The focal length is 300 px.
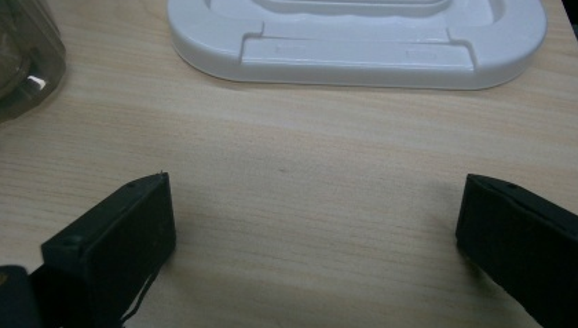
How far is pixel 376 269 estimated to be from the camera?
0.093 metres

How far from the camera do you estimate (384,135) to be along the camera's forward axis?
0.380 ft

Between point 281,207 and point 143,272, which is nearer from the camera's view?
point 143,272

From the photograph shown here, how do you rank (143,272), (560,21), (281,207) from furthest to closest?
1. (560,21)
2. (281,207)
3. (143,272)

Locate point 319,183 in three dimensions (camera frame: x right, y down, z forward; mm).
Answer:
(11, 7, 106)

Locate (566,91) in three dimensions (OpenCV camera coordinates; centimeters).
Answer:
(11.7, -3.1, 12.6)

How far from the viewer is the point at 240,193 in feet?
0.343

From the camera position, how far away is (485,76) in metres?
0.120

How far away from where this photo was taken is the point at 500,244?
71mm

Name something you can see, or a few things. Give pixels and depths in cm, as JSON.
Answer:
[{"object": "lid", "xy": [358, 44], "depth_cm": 12.4}]

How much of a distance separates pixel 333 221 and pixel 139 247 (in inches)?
2.33

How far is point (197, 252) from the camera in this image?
3.75 inches

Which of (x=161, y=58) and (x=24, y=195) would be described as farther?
(x=161, y=58)

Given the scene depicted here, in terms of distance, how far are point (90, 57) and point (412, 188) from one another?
5.85 inches

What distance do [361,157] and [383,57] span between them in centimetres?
4.3

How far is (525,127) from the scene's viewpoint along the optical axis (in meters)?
0.118

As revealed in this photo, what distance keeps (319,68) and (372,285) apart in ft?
0.268

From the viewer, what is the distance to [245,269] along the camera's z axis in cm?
9.3
